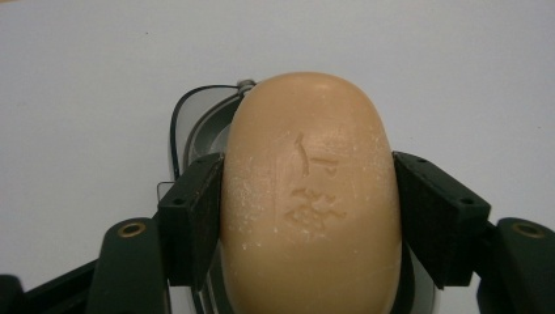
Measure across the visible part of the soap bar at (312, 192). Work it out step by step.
Actual size ≈ 5.2 cm
Opposite edges: (221, 192), (397, 192)
Apparent size = 397 − 221 = 176 px
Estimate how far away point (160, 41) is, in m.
0.22
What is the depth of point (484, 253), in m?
0.07
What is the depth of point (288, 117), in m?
0.09
